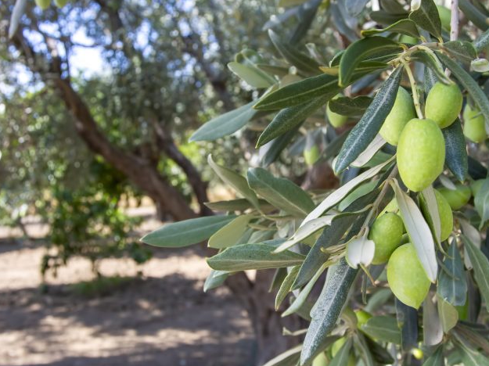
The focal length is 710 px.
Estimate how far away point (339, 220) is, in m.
0.274
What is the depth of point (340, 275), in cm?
27.5
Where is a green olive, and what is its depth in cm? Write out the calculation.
Pixel: (420, 154)
Edges: (417, 191), (423, 119)
Size in the image = √((423 - 417)² + (191 - 119)²) = 72 px
True size ≈ 2.5 cm
Depth = focal length × true size / size in the image = 710 × 2.5 / 72 = 24.7 cm
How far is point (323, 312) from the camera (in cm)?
26.9
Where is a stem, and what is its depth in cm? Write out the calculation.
Pixel: (414, 91)
Edges: (406, 63), (421, 118)
Size in the image = √((421 - 406)² + (118 - 63)²) = 57 px
True size ≈ 2.1 cm
Depth = focal length × true size / size in the image = 710 × 2.1 / 57 = 26.2 cm
